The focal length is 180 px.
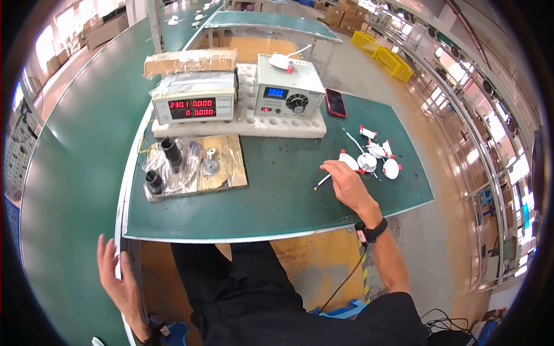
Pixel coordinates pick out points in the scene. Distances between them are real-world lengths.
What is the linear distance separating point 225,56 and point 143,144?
1.211 ft

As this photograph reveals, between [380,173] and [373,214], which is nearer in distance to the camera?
[373,214]

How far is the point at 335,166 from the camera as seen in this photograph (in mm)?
423

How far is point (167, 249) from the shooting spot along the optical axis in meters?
0.477

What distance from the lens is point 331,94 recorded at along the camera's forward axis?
70.6 centimetres

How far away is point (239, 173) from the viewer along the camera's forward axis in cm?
44.9

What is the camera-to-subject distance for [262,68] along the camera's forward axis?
445 mm

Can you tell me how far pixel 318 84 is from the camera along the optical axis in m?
0.462

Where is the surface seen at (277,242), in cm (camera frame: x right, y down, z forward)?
(1.1, 47.6, 110.3)

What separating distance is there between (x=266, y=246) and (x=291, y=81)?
50.1 cm

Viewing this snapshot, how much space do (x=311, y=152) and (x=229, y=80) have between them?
0.322 meters

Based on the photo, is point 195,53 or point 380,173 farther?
point 380,173

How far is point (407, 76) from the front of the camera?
117.31 inches

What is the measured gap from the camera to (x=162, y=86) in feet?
1.167

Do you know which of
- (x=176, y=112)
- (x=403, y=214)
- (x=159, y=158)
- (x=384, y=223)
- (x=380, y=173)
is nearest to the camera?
(x=384, y=223)

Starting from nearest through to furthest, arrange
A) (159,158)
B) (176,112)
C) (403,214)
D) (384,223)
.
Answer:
(384,223) < (159,158) < (176,112) < (403,214)

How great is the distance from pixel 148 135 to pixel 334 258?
4.338ft

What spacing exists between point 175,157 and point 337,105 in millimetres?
619

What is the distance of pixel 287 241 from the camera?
3.708 feet

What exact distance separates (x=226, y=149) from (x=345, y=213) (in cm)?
38.2

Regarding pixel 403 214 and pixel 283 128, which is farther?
pixel 403 214

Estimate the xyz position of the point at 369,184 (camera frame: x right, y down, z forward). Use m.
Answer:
(0.303, 0.046, 0.517)

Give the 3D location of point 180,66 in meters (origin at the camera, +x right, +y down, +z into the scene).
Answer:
(-0.274, -0.300, 0.392)
